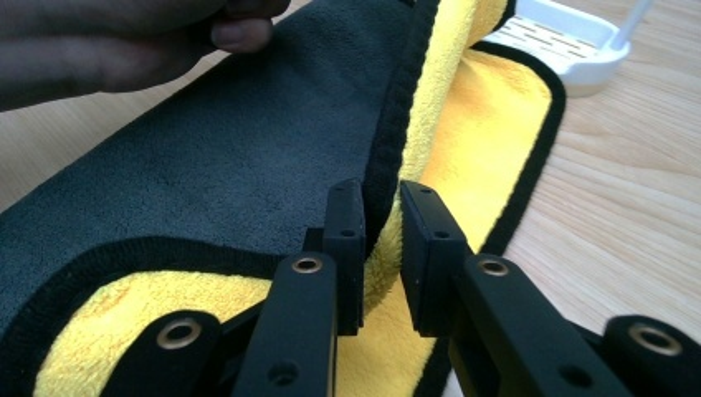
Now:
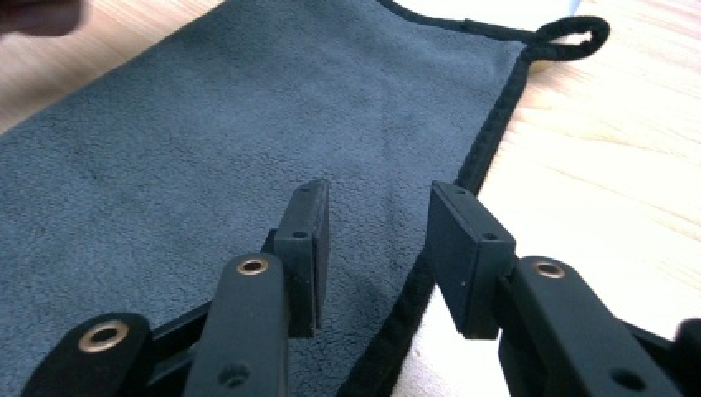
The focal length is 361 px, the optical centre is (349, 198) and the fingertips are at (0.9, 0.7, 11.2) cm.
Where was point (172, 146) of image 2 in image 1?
[234, 155]
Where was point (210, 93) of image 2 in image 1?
[268, 106]
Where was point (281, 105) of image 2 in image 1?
[331, 120]
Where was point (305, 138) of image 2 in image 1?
[354, 150]
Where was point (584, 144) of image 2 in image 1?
[637, 172]
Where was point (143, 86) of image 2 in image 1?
[206, 101]
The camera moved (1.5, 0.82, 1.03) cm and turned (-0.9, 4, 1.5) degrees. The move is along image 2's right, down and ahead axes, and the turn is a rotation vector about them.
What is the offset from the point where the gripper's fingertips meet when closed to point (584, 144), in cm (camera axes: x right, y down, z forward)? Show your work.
Match in image 1: (637, 172)
Lens distortion: small
Without the rotation = (637, 172) rotated by (0.9, -4, -1.5) degrees = (597, 161)
Parallax in y = 161 - 144 = 17 px
Pixels from centre = 161 - 198 = -37 px
Depth = (focal length * move down - pixels from centre * move ahead) / parallax = (361 * 0.82 - (-37) * 1.03) / 17 = (296.02 - (-38.11)) / 17 = 334.13 / 17 = 19.7 cm
Right of the camera = (x - centre x) * depth / focal length = (584 - 349) * 19.7 / 361 = 12.8 cm
Down from the camera = (y - centre y) * depth / focal length = (144 - 198) * 19.7 / 361 = -2.9 cm
Offset = (right, down, depth) - fingertips = (12.8, -2.9, 19.7) - (0.9, 0.7, 11.2) = (11.9, -3.6, 8.5) cm
Would closing now pinch that exact spot? no
